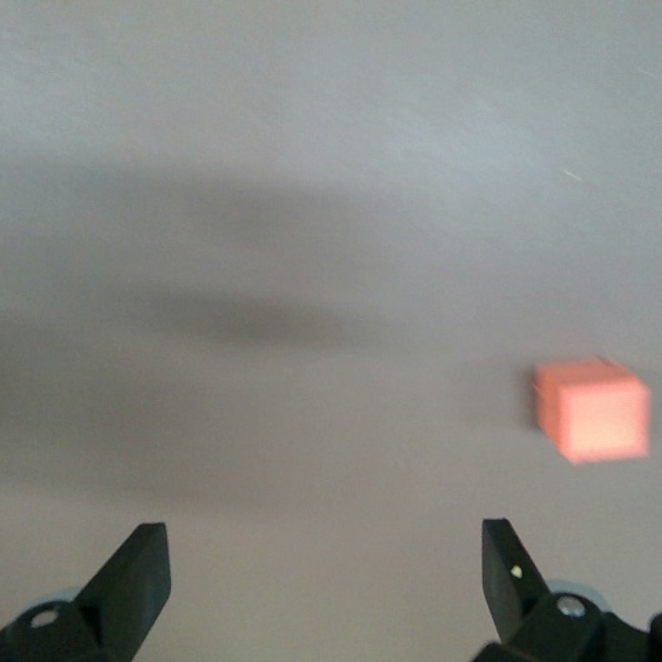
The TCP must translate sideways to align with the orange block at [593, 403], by 19.0 cm to the right.
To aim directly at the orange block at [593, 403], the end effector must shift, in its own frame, down.
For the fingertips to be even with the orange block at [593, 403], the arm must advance 24.0 cm.
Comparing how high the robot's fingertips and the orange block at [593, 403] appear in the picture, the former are lower.
